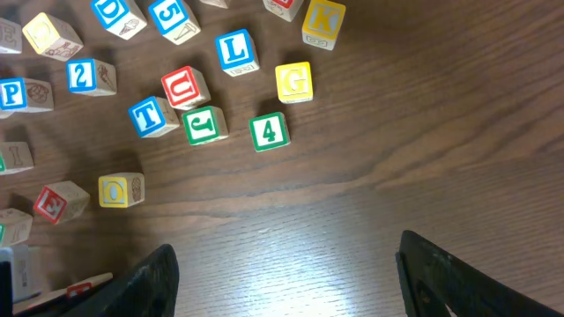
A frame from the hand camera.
With columns numbered from the left edge, is the column shift that would bring the cube located at (x=55, y=42) to the centre positive or negative? Return JSON.
=> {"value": "positive"}
After the wrist spins the camera half a turn around its viewing axis, where would the cube located at (x=55, y=42) be relative to the block located at (x=323, y=35): left or right? Return JSON.
=> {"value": "right"}
